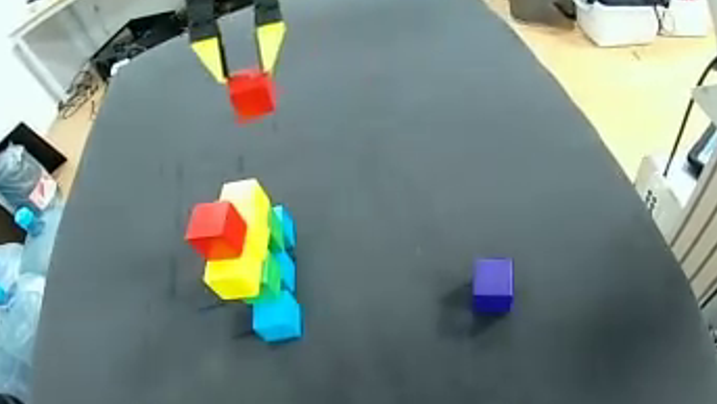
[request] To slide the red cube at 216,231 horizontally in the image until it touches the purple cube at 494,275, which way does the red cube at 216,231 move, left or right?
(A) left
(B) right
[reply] B
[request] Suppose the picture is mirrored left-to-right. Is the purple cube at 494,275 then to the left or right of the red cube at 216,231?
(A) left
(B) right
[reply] A
